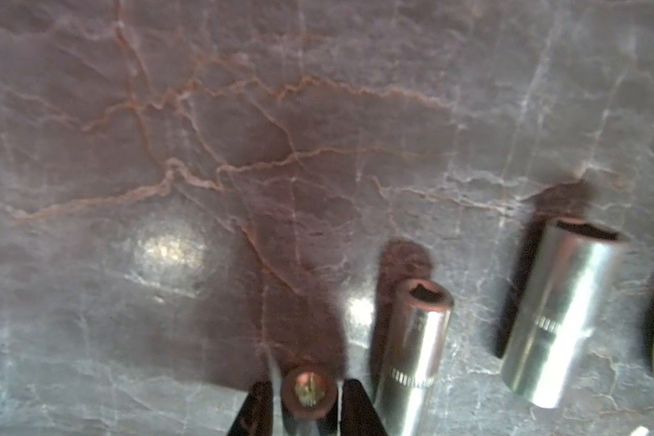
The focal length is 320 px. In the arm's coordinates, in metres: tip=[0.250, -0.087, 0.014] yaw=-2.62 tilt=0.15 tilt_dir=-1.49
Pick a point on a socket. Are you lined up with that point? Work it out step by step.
Socket: pixel (308, 425)
Where the gripper would land: (306, 396)
Error right in the image ~ 0.000 m
Error up in the image ~ 0.001 m
Image right, in the arm's axes = (cos(yaw), sin(yaw)) = (cos(-2.62), sin(-2.62)) = (-0.867, -0.498)
Image up, in the arm's axes = (-sin(yaw), cos(yaw)) = (0.498, -0.867)
Move = error right * image right + error up * image up = 0.000 * (-0.867, -0.498) + 0.001 * (0.498, -0.867) = (0.000, -0.001) m
Goal = tip + move = (0.250, -0.087) + (0.000, -0.001) = (0.250, -0.088) m
Distance to move = sqrt(0.000**2 + (-0.001)**2) = 0.001 m
Lined up (within 0.02 m)? 0.001 < 0.02, so yes
